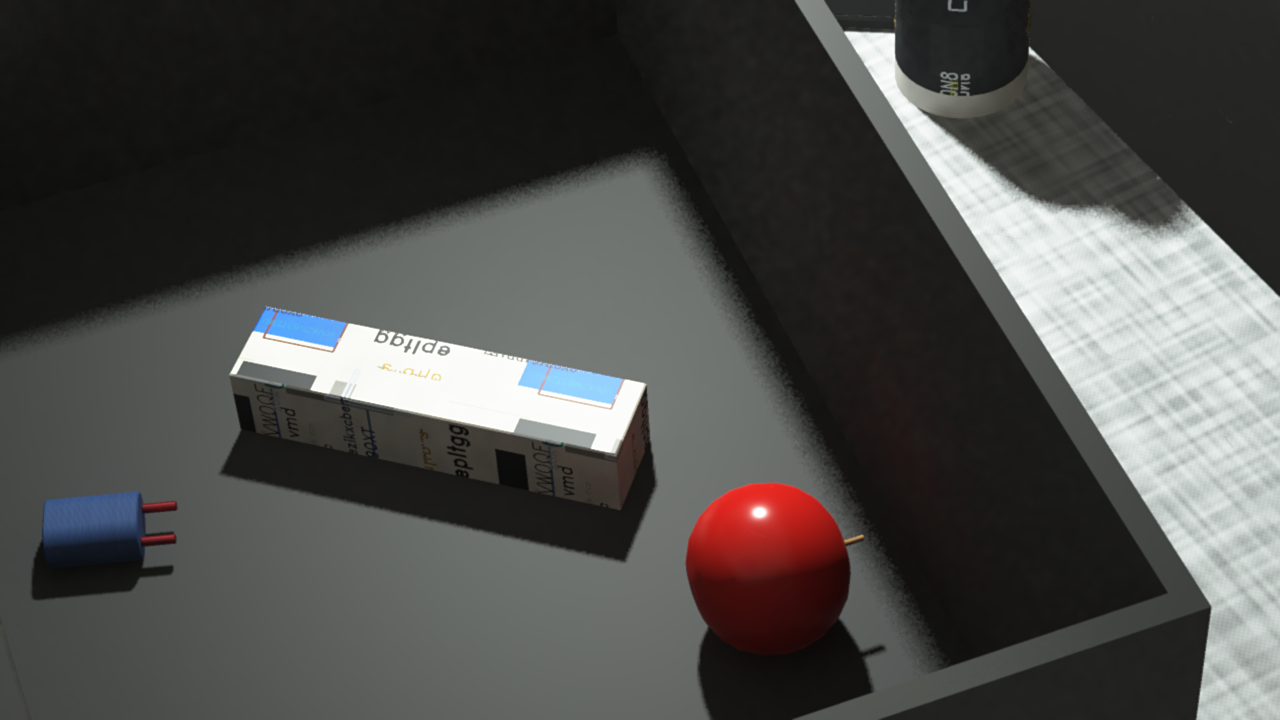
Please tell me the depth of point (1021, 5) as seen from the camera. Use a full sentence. From the viewpoint of this photo, point (1021, 5) is 5.1 feet away.
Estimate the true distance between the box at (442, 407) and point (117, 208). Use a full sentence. A straight line from the box at (442, 407) to point (117, 208) would be 0.8 feet long.
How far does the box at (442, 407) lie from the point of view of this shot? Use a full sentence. The picture puts the box at (442, 407) at a depth of 4.6 feet.
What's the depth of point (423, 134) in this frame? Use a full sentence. The scene depth at point (423, 134) is 5.2 feet.
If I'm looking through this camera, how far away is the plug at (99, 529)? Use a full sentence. The plug at (99, 529) lies at roughly 4.6 feet from the camera.
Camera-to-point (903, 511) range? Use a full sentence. In camera coordinates, point (903, 511) has a depth of 4.5 feet.
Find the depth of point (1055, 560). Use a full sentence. In this image, the depth of point (1055, 560) is roughly 3.9 feet.
